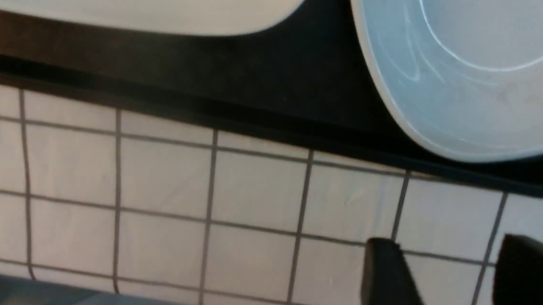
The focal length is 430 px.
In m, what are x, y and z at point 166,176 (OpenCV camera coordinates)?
(-0.055, 0.013, 0.230)

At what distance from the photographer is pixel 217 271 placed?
242 mm

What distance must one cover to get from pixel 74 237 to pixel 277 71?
0.146m

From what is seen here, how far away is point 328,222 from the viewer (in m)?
0.227

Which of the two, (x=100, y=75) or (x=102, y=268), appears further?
(x=102, y=268)

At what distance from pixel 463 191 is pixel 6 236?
9.75 inches

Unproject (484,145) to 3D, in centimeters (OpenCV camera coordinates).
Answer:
(9.2, -0.3, 18.7)

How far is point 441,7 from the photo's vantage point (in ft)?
0.617

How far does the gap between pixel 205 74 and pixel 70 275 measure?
14.2 centimetres

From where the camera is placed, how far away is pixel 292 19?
0.196m

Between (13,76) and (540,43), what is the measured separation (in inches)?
9.62

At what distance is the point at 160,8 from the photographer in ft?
0.627

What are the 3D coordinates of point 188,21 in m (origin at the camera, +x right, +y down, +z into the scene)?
(-0.035, -0.055, 0.187)

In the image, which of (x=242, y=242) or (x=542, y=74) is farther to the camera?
(x=242, y=242)

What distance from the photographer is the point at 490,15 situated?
18.7 centimetres

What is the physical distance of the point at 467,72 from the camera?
0.194 meters

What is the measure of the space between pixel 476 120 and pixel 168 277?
18.0cm

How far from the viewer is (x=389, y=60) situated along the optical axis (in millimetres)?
188

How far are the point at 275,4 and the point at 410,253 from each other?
14.2 centimetres

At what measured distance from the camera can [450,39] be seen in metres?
0.191
